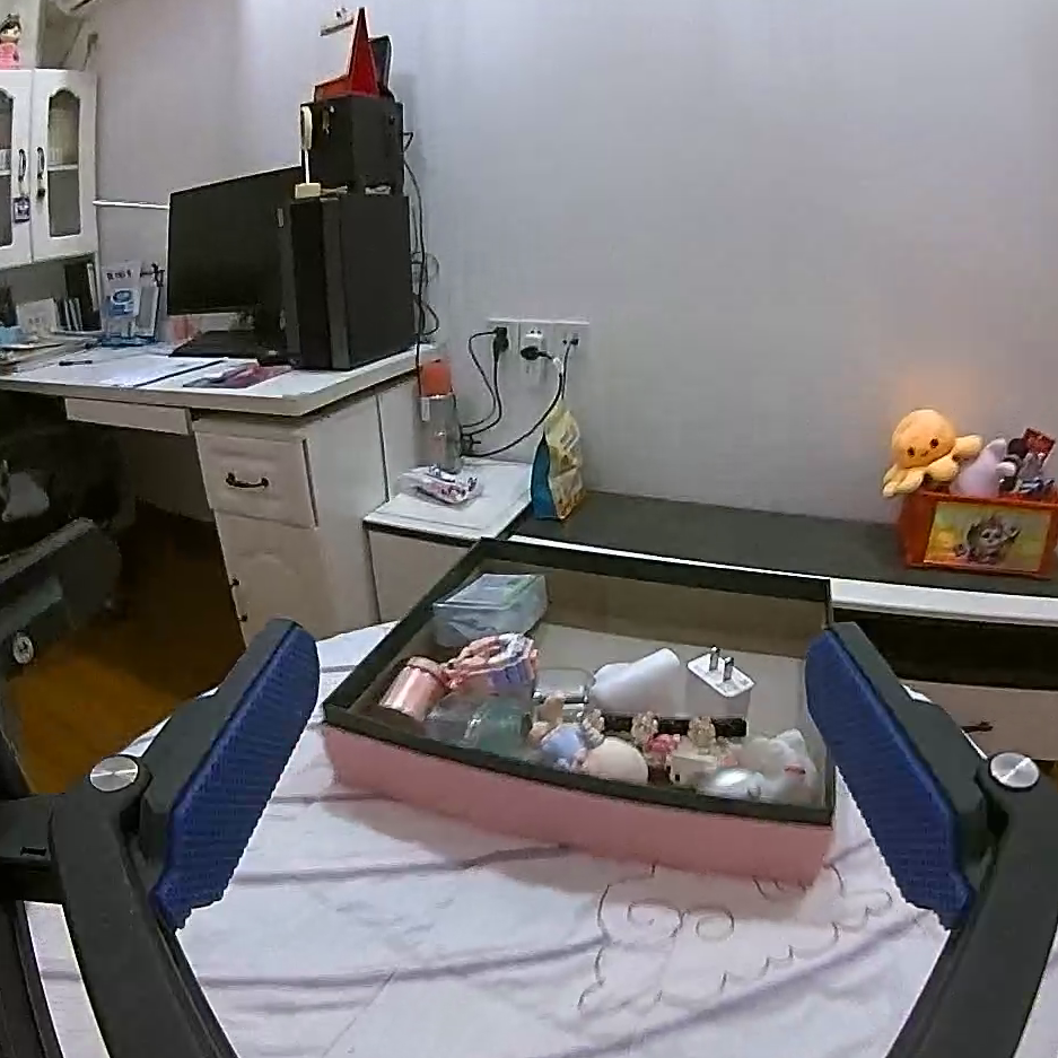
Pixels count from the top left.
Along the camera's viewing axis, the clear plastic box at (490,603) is 48 cm out.
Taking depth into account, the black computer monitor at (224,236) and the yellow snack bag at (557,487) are 109 cm apart.
